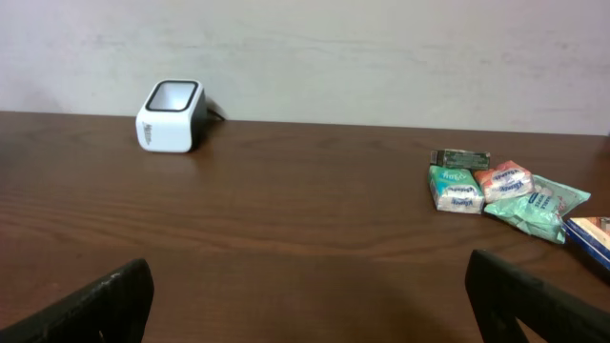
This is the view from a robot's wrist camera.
[request] The pale green packet - right of the hand or not?
A: Yes
B: No
[reply] A
[request] remaining end effector advance to the pale green packet?
A: 5 inches
B: 9 inches
C: 17 inches
D: 2 inches
[reply] B
